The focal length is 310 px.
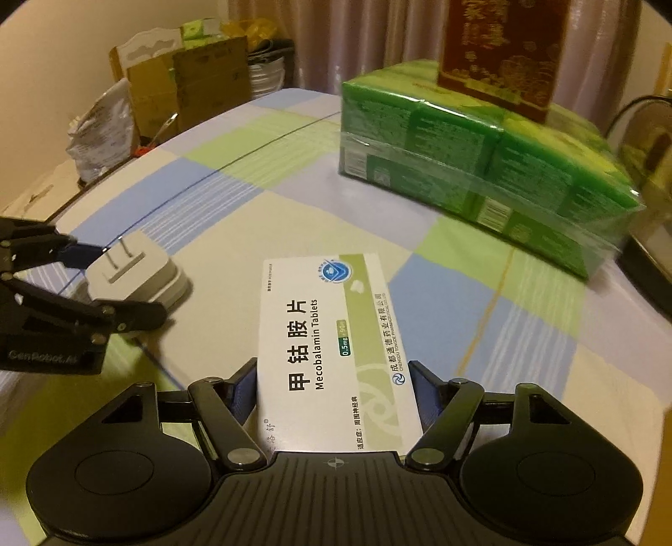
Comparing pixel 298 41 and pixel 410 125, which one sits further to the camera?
pixel 298 41

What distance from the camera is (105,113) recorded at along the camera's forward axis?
0.65 metres

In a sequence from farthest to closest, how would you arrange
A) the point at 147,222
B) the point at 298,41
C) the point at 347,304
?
the point at 298,41 > the point at 147,222 > the point at 347,304

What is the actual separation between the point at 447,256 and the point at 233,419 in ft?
0.64

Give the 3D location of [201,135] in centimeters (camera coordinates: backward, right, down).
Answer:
(-35.0, -17.4, -20.5)

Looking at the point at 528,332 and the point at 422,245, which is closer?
the point at 528,332

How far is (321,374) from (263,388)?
0.02 meters

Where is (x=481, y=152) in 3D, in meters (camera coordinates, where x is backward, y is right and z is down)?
(-0.199, 0.109, -0.103)

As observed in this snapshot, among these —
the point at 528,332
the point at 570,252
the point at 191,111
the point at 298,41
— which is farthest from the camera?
the point at 298,41

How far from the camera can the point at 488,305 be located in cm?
19.4

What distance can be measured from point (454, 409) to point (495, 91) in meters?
0.26

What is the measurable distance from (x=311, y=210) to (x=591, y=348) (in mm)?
246

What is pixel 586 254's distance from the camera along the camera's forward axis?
0.640 ft

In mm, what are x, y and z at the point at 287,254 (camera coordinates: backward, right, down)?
(-217, -33, -26)

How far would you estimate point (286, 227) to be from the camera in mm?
235

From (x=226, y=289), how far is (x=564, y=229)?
0.26m

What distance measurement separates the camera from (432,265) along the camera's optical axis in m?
0.21

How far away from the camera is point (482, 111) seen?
0.630 ft

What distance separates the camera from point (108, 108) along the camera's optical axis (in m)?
0.65

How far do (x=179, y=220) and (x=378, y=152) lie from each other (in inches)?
7.05

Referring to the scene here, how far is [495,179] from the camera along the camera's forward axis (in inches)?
8.10

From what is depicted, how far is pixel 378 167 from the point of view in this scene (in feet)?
0.85

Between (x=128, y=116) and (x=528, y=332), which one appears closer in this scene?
(x=528, y=332)
